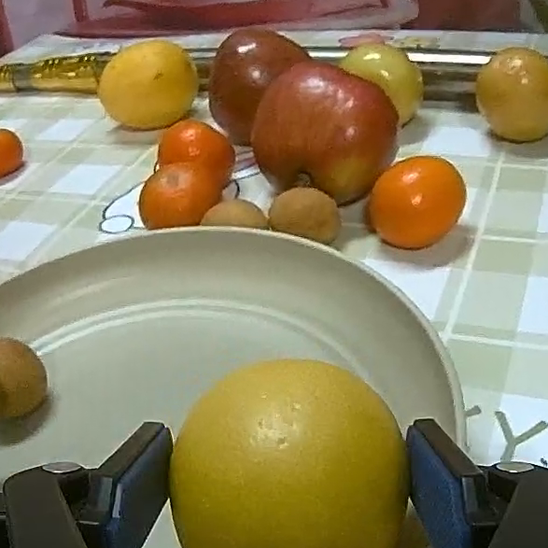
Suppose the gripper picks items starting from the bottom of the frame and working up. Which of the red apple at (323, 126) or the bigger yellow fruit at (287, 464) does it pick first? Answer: the bigger yellow fruit
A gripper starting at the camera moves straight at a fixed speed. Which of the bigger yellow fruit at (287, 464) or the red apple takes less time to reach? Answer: the bigger yellow fruit
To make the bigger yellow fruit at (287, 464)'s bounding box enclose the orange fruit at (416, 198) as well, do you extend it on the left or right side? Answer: right
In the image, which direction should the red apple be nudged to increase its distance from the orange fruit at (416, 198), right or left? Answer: left
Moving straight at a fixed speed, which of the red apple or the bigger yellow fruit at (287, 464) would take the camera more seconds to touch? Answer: the red apple
